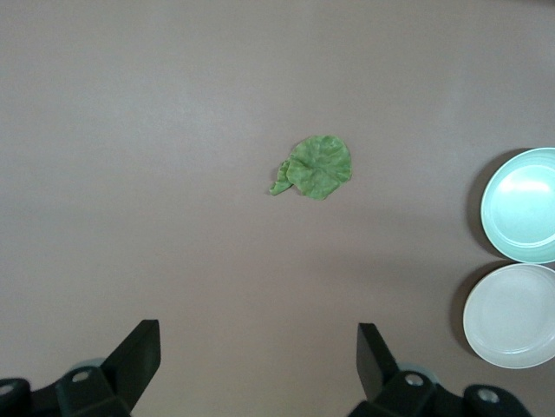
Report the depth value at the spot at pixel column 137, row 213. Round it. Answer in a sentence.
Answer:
Seen from the camera, the spot at pixel column 137, row 213 lies at a depth of 62 cm.
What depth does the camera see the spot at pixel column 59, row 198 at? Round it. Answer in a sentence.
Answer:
The spot at pixel column 59, row 198 appears at a camera distance of 62 cm.
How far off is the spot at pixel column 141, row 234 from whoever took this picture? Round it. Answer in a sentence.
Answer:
Along the camera's viewing axis, the spot at pixel column 141, row 234 is 62 cm out.
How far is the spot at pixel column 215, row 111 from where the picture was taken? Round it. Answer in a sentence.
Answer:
Looking through the camera, the spot at pixel column 215, row 111 is about 59 cm away.
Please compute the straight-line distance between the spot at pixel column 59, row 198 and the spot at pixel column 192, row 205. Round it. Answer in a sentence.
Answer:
The segment joining the spot at pixel column 59, row 198 and the spot at pixel column 192, row 205 has a length of 25 cm.
